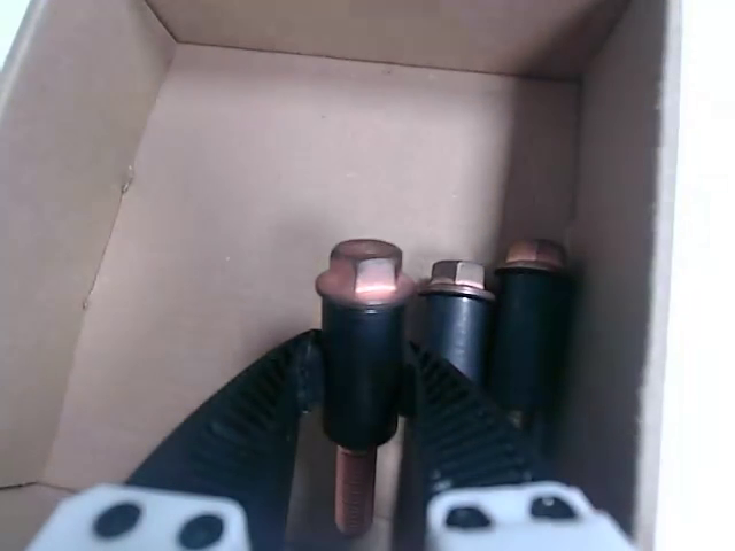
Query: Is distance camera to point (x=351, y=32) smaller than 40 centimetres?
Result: yes
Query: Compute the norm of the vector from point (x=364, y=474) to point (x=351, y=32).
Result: ~13.5 centimetres
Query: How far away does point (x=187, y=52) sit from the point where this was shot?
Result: ~19.2 centimetres
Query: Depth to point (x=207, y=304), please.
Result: ~16.7 centimetres
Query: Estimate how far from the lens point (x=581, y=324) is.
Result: ~14.1 centimetres
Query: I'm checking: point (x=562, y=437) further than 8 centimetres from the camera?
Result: yes
